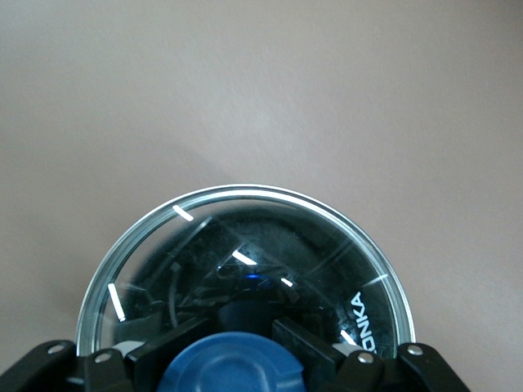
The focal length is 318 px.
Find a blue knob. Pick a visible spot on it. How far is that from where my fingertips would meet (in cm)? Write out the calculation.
Where the fingertips would meet: at (244, 319), depth: about 16.4 cm
Blue knob: at (233, 372), depth: about 12.6 cm
Forward = object depth - fingertip depth = 12.6 - 16.4 = -3.8 cm
Right of the fingertips: about -0.2 cm
Down from the fingertips: about 0.7 cm
Distance = sqrt(forward^2 + right^2 + down^2) = sqrt((-3.8)^2 + (-0.2)^2 + 0.7^2) = 3.9 cm
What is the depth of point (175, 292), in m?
0.194
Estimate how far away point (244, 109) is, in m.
0.264
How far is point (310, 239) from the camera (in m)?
0.199
